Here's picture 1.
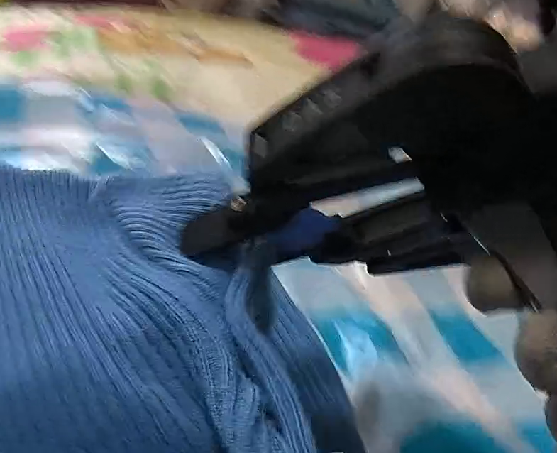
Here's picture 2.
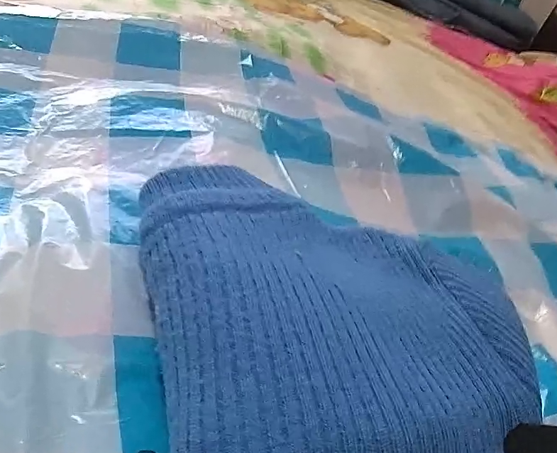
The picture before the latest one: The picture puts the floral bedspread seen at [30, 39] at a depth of 737 mm.
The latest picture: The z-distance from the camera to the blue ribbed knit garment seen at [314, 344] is 184 mm.
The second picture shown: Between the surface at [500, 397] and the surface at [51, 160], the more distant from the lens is the surface at [51, 160].
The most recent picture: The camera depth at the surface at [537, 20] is 1544 mm.
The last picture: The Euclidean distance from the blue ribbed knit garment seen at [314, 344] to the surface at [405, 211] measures 227 mm.
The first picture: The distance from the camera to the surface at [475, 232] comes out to 155 mm.
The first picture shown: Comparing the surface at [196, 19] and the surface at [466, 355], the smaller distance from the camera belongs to the surface at [466, 355].
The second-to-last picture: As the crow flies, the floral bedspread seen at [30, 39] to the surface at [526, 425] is 824 mm.
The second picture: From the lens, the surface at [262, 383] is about 168 mm away.
